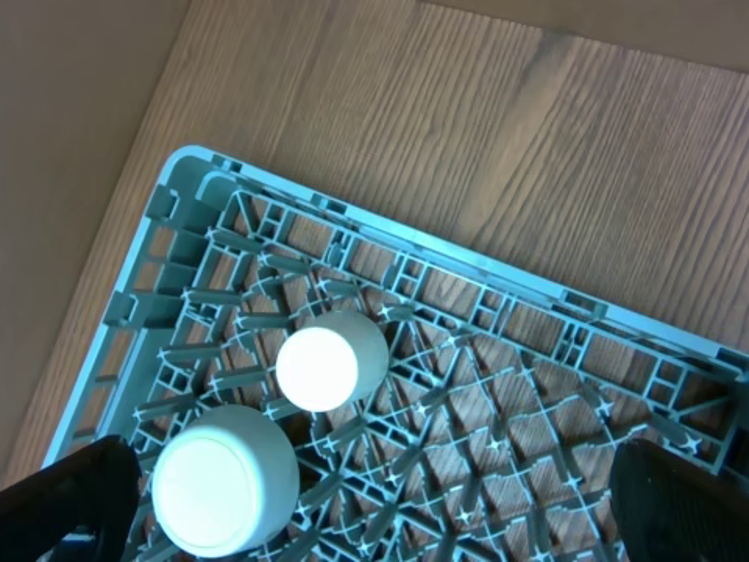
What distance separates the white cup @ 227,465 from the camera?
A) 55.5 cm
B) 26.3 cm
C) 38.2 cm
Answer: C
Figure out whether the white cup @ 227,465 lies left or right of the hand.
A) left
B) right
Answer: A
Where is the white cup @ 227,465 vertically relative to where my hand is pointing, in the wrist camera image?
A) 21.6 cm down
B) 21.6 cm up
Answer: A
